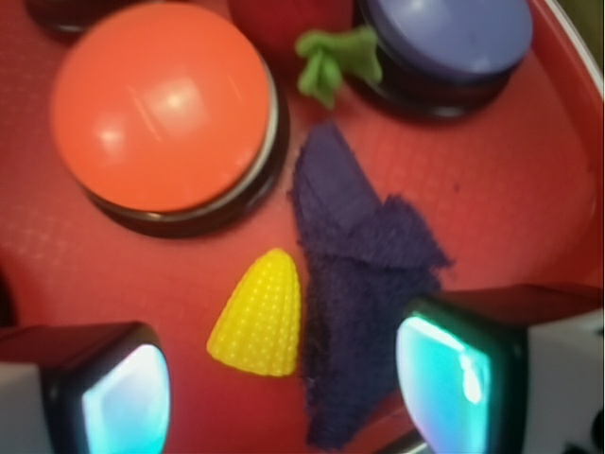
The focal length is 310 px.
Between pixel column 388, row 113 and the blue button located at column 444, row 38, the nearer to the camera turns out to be the blue button located at column 444, row 38.
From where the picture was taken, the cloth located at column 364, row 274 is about 12 cm away.
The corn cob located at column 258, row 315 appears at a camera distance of 11 cm.
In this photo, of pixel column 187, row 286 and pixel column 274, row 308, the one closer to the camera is pixel column 274, row 308.
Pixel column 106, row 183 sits 10 cm from the camera.
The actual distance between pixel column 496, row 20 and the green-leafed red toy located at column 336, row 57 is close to 7 cm.
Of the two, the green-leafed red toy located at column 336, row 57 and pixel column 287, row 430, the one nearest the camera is the green-leafed red toy located at column 336, row 57.
